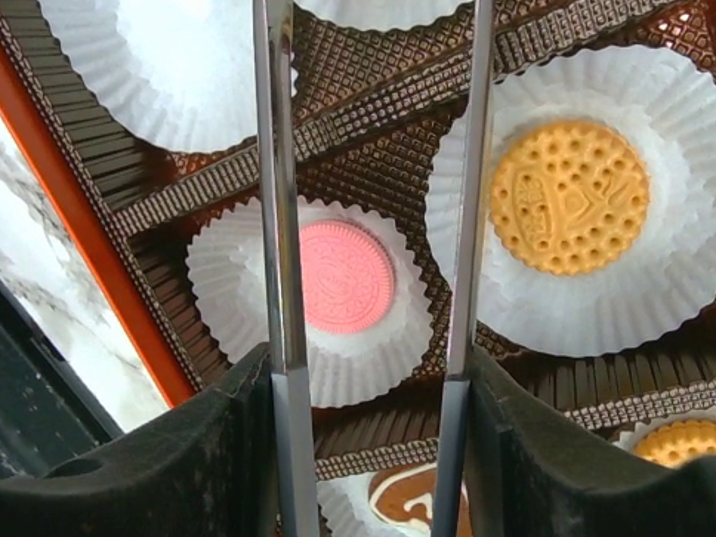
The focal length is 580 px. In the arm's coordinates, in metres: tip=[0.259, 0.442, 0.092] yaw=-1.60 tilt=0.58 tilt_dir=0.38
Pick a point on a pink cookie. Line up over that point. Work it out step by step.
Pink cookie: pixel (346, 267)
Where the gripper would land: (420, 288)
Error right in the image ≈ -0.029 m
Error up in the image ≈ 0.002 m
Image right, in the arm's axes = (cos(yaw), sin(yaw)) = (cos(-1.60), sin(-1.60)) = (-0.029, -1.000)
Image up, in the arm's axes = (-sin(yaw), cos(yaw)) = (1.000, -0.029)
Move = error right * image right + error up * image up = -0.029 * (-0.029, -1.000) + 0.002 * (1.000, -0.029) = (0.003, 0.029) m
Goal = tip + move = (0.259, 0.442) + (0.003, 0.029) = (0.262, 0.471) m
Distance to move = sqrt(0.003^2 + 0.029^2) = 0.029 m
Already lined up (within 0.02 m)? 0.029 >= 0.02, so no
